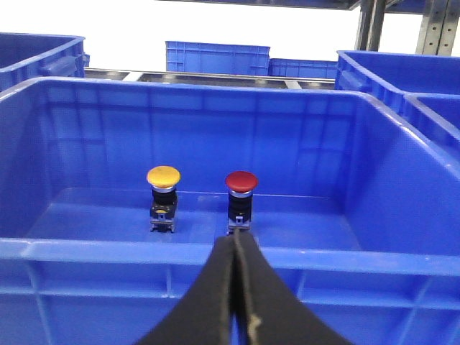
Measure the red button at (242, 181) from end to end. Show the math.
Actual size ≈ 3.8 cm
Edge pixels: (225, 181), (257, 181)
Size in the image = 257 - 225 = 32 px
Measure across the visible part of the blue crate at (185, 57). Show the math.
Actual size ≈ 42.0 cm
Edge pixels: (167, 56), (268, 61)
Size in the image = sqrt((268 - 167)^2 + (61 - 56)^2) = 101 px
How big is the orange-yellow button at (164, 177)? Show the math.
Actual size ≈ 3.8 cm
Edge pixels: (146, 177), (180, 177)
Size in the image = 180 - 146 = 34 px
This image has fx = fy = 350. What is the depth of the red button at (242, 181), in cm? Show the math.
Distance from the camera = focal length * actual size / size in the image = 350 * 3.8 / 32 = 41.6 cm
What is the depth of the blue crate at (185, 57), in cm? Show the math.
Distance from the camera = focal length * actual size / size in the image = 350 * 42.0 / 101 = 145.5 cm
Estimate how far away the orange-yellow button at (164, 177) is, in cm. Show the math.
Distance from the camera = focal length * actual size / size in the image = 350 * 3.8 / 34 = 39.1 cm
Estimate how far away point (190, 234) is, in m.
0.445
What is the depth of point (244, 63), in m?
1.487
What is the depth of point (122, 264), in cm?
18.0
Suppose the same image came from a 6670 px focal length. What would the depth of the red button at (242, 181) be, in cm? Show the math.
Distance from the camera = focal length * actual size / size in the image = 6670 * 3.8 / 32 = 792.1 cm
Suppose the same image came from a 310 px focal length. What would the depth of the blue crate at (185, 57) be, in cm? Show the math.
Distance from the camera = focal length * actual size / size in the image = 310 * 42.0 / 101 = 128.9 cm
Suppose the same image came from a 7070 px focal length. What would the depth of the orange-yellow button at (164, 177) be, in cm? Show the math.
Distance from the camera = focal length * actual size / size in the image = 7070 * 3.8 / 34 = 790.2 cm
